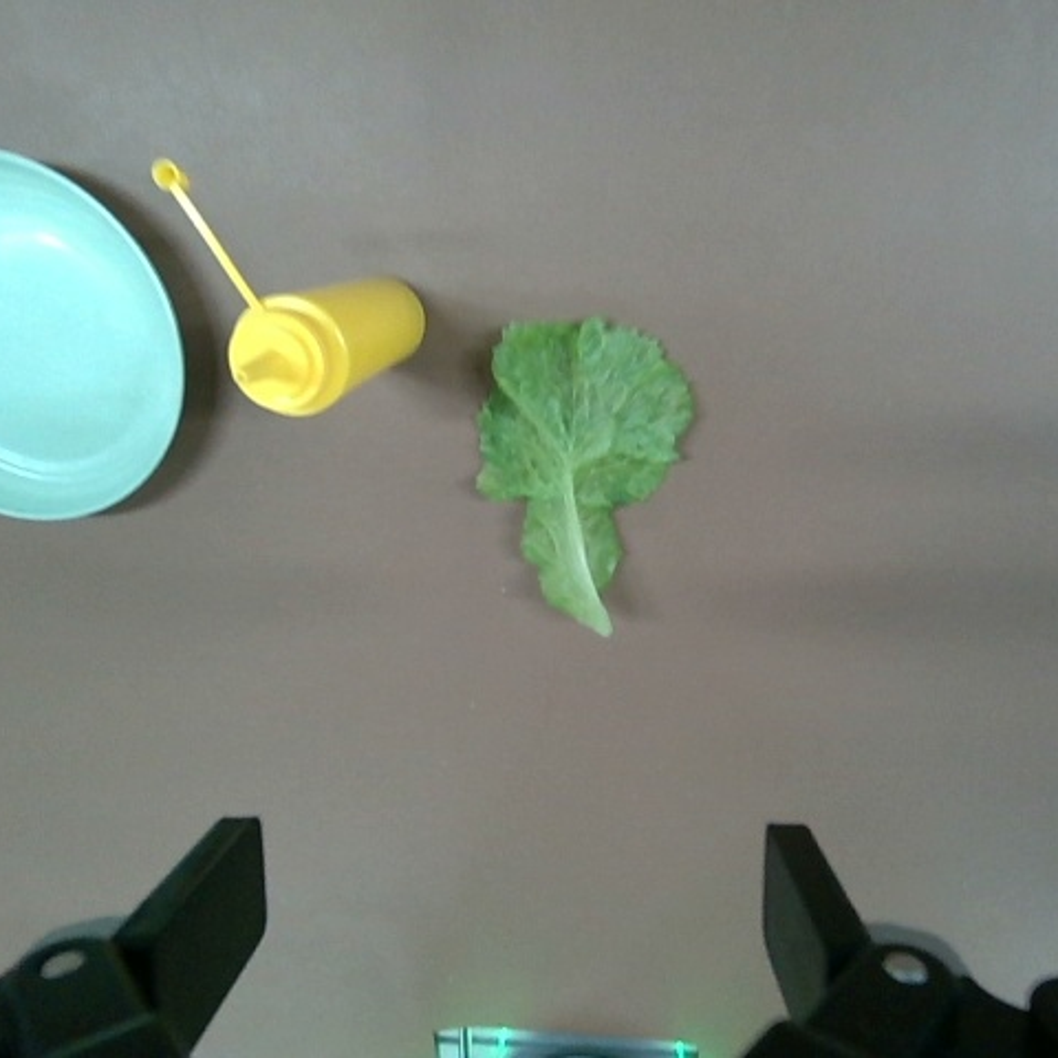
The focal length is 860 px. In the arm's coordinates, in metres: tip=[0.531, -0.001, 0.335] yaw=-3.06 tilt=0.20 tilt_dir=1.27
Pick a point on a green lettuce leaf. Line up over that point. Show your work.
Green lettuce leaf: pixel (585, 417)
Going straight down, the gripper lands at: (596, 467)
Gap right in the image ≈ -0.006 m
Gap up in the image ≈ 0.028 m
Image right, in the arm's axes = (cos(yaw), sin(yaw)) = (cos(-3.06), sin(-3.06)) = (-0.997, -0.082)
Image up, in the arm's axes = (-sin(yaw), cos(yaw)) = (0.082, -0.997)
Move = gap right × image right + gap up × image up = -0.006 × (-0.997, -0.082) + 0.028 × (0.082, -0.997) = (0.008, -0.027) m
Goal = tip + move = (0.531, -0.001) + (0.008, -0.027) = (0.539, -0.028) m
Distance to move = √(0.008² + (-0.027)²) = 0.028 m
Lined up before moving (within 0.02 m)? 0.028 ≥ 0.02, so no
